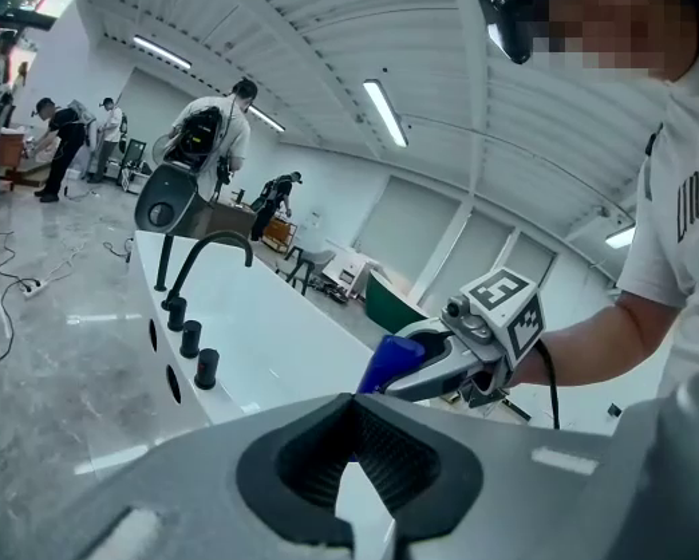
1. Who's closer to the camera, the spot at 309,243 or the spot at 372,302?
spot at 372,302
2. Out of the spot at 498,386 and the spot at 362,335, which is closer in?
spot at 498,386
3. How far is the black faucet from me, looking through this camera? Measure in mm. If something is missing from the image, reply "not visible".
473
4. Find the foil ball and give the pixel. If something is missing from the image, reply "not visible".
not visible
